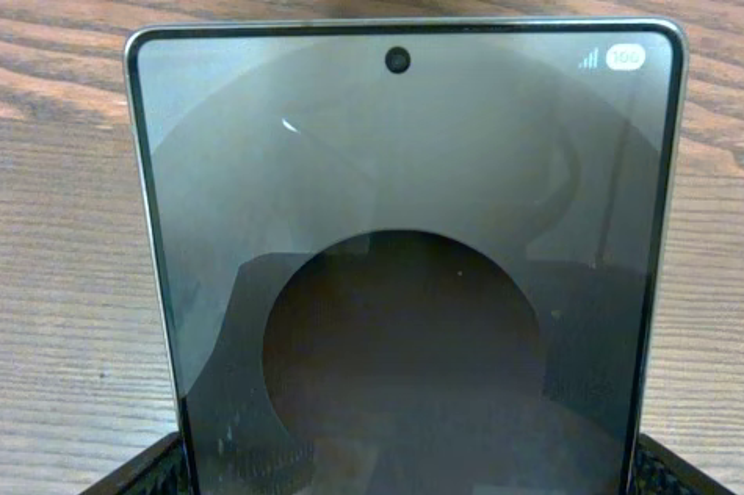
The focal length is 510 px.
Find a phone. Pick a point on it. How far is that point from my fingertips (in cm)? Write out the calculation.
Where the fingertips would meet: pixel (412, 463), depth: about 9.5 cm
Phone: pixel (404, 169), depth: about 7.4 cm
Forward = object depth - fingertip depth = 7.4 - 9.5 = -2.1 cm
Right of the fingertips: about -0.1 cm
Down from the fingertips: about -5.0 cm
Total distance = sqrt(forward^2 + right^2 + down^2) = sqrt((-2.1)^2 + (-0.1)^2 + (-5.0)^2) = 5.4 cm
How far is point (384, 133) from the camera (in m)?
0.072
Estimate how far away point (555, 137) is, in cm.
7.2
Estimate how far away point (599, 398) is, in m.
0.082
